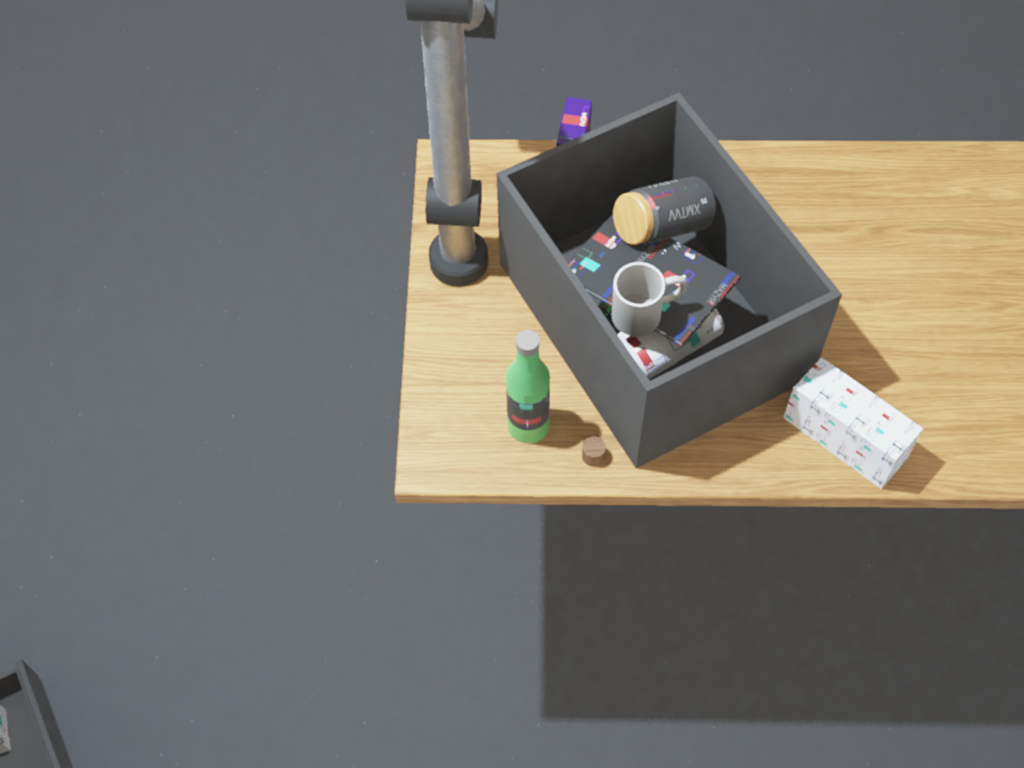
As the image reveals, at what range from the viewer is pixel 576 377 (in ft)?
6.472

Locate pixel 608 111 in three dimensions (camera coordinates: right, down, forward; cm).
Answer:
(23.5, -66.5, 331.7)

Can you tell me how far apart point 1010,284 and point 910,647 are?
88.0 cm

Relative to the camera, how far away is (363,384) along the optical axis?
9.653 feet

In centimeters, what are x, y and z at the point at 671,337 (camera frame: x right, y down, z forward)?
(21.7, -6.3, 184.9)

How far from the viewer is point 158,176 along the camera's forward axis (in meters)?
3.236

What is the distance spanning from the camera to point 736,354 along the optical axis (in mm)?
1764

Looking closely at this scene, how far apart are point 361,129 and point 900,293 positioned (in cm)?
164.6

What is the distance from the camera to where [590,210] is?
207.0 centimetres

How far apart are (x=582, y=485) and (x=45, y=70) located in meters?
2.184

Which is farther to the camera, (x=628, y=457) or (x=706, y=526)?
(x=706, y=526)

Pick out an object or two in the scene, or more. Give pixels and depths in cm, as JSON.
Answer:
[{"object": "jar", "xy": [664, 210], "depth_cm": 189.3}, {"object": "box", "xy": [851, 422], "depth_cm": 183.5}]

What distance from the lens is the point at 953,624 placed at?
2.654 m

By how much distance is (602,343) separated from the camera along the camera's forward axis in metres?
1.793

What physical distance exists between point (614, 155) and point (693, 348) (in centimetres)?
31.5

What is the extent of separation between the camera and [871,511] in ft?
9.108

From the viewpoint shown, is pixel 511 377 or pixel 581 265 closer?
pixel 511 377
